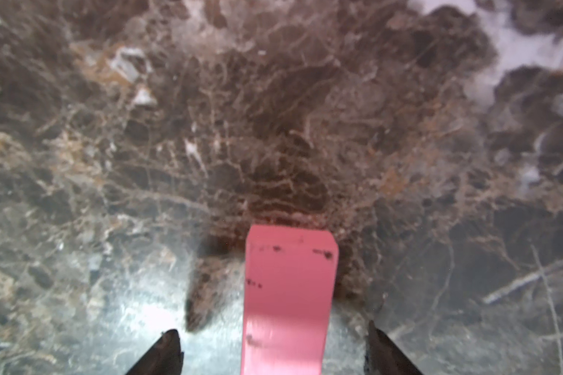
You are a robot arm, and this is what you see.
sideways and up-down fingertip shift to the single pink block near (288, 308) - 0.5 centimetres to the right, then 2.2 centimetres up.
